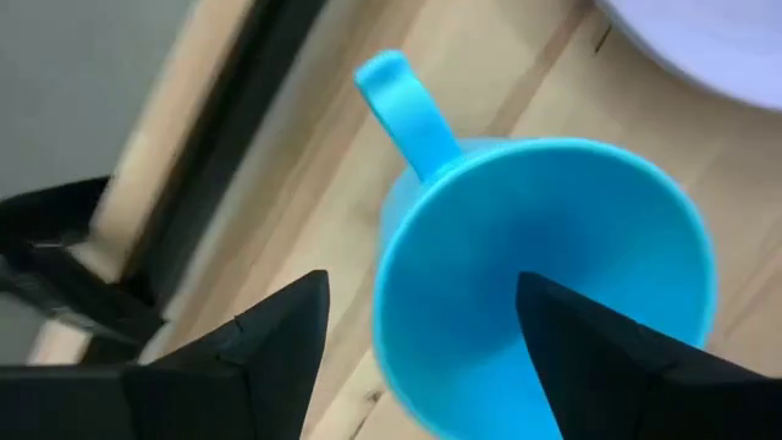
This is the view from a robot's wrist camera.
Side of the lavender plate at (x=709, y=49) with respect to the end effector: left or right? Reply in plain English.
Easy: right.
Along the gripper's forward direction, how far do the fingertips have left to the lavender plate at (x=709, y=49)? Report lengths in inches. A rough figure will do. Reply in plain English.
About 3 inches along the axis.
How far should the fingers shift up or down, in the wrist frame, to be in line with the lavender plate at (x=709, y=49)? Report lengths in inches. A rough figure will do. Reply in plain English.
Target offset 3 inches up.
